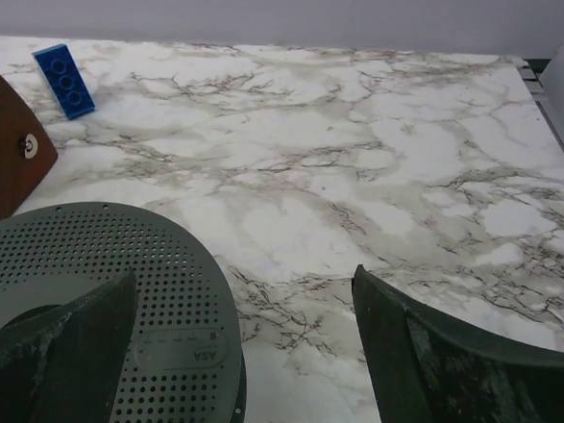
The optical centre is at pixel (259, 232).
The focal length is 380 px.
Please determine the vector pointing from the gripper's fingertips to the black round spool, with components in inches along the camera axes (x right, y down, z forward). (-4.1, -0.1, 2.4)
